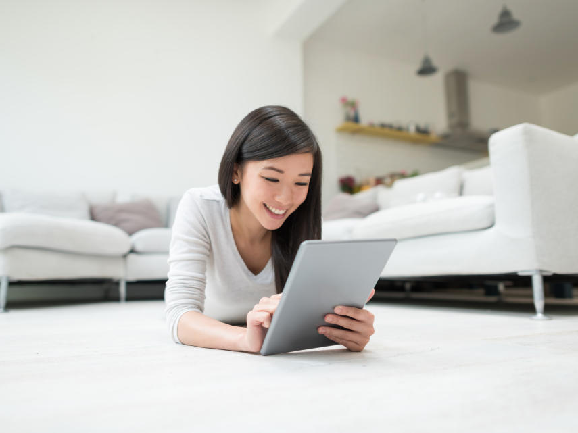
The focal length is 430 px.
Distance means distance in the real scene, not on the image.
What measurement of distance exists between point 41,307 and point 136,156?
6.41 ft

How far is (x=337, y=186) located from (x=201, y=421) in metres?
5.06

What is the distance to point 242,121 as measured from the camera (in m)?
1.11

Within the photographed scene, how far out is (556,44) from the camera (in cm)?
588

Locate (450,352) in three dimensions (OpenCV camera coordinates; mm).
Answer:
(342, 288, 932)

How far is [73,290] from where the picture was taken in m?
3.61

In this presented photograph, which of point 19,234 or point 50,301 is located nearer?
point 19,234

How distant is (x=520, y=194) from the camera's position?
1.62 meters

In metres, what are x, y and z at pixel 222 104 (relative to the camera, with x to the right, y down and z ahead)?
(-0.71, -1.19, 4.60)

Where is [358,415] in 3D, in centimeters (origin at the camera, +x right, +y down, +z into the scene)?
(8, 24, 52)

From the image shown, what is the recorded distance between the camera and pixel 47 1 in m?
3.97

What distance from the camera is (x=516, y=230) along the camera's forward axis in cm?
164

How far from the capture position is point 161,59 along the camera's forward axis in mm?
4394

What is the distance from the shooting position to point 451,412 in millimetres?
531

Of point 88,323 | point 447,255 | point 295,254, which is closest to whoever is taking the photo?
point 295,254

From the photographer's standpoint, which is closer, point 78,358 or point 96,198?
point 78,358

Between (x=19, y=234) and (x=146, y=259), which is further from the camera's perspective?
(x=146, y=259)

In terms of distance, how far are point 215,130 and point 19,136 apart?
1.80 meters

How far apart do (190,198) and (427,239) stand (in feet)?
4.26

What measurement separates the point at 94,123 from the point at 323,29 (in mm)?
2939

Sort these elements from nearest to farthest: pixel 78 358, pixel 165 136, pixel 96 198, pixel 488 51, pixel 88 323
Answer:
1. pixel 78 358
2. pixel 88 323
3. pixel 96 198
4. pixel 165 136
5. pixel 488 51

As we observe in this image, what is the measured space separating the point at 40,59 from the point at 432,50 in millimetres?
4771

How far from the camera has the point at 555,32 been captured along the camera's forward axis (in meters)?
5.60
